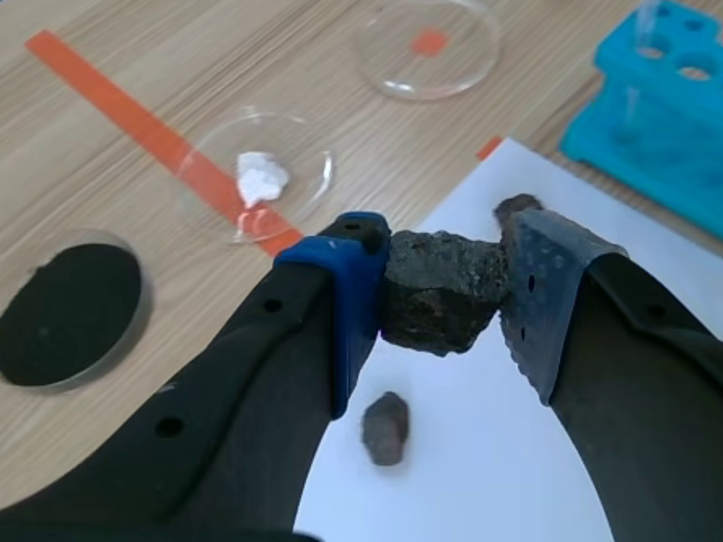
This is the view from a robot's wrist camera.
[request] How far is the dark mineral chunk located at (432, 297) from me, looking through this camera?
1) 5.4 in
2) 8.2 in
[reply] 1
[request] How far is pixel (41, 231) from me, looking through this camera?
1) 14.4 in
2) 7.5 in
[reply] 1
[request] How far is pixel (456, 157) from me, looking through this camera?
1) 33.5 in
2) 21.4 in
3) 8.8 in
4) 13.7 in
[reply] 4
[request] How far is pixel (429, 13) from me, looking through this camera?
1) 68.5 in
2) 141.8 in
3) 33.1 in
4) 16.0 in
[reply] 4
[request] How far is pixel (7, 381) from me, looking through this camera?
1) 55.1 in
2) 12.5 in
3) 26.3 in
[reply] 2
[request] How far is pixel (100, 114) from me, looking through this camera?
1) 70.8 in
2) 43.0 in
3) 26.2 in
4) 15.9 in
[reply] 4
